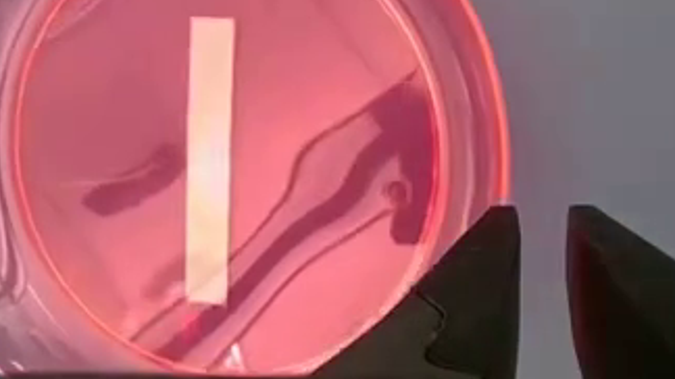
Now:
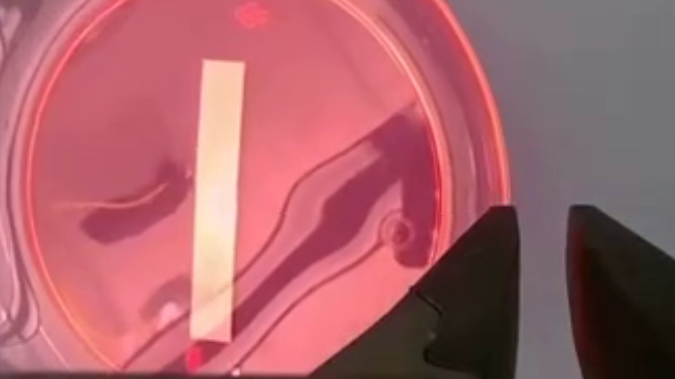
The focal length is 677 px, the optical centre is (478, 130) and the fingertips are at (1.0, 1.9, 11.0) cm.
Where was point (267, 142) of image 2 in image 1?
[259, 108]
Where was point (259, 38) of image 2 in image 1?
out of view
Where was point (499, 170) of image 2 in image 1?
[500, 145]
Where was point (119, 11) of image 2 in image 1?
out of view
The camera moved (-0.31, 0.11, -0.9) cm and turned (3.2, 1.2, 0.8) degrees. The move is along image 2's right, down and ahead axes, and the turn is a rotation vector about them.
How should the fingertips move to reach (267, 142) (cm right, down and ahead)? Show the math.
In image 1: (259, 108)
Lens distortion: small
With the camera's turn undone = (259, 108) rotated by (-3.2, -1.2, -0.8) degrees = (243, 149)
Disparity in x = 243 - 267 = -24 px
Pixels from centre = 243 - 478 = -235 px
Depth = (focal length * move right - pixels from centre * move ahead) / disparity = (677 * (-0.31) - (-235) * (-0.9)) / (-24) = (-209.87 - 211.5) / (-24) = -421.37 / (-24) = 17.6 cm
Right of the camera = (x - centre x) * depth / focal length = (267 - 478) * 17.6 / 677 = -5.5 cm
Down from the camera = (y - centre y) * depth / focal length = (142 - 130) * 17.6 / 677 = 0.3 cm
Offset = (right, down, depth) - fingertips = (-5.5, 0.3, 17.6) - (1.0, 1.9, 11.0) = (-6.5, -1.6, 6.6) cm
Between the fingers? no
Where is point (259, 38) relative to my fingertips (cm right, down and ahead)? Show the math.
In image 1: out of view, so can't triangulate
Estimated depth: about 17.2 cm
Right of the camera = (x - centre x) * depth / focal length = (259 - 478) * 17.2 / 677 = -5.6 cm
Down from the camera = (y - centre y) * depth / focal length = (38 - 130) * 17.2 / 677 = -2.3 cm
Offset = (right, down, depth) - fingertips = (-5.6, -2.3, 17.2) - (1.0, 1.9, 11.0) = (-6.6, -4.2, 6.2) cm
Between the fingers? no
